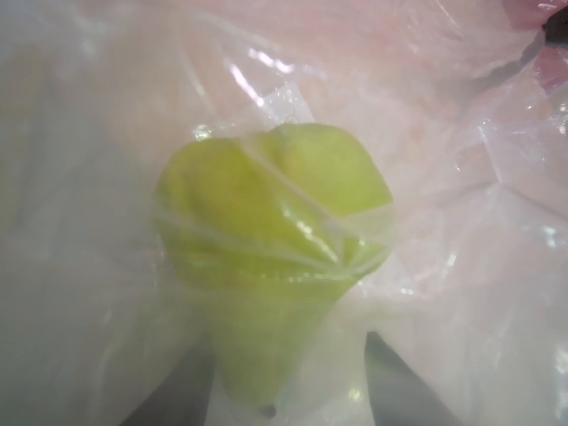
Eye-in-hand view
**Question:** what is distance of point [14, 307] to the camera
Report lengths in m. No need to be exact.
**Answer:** 0.08 metres.

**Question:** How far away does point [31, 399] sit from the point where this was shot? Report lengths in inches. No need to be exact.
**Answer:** 3 inches.

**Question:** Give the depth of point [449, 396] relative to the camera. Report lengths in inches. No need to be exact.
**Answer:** 6 inches.

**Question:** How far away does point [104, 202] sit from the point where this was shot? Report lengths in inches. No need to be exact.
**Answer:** 4 inches.

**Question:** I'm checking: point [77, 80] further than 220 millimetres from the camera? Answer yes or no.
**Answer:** No.

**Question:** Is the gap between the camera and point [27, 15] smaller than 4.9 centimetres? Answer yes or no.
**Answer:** No.

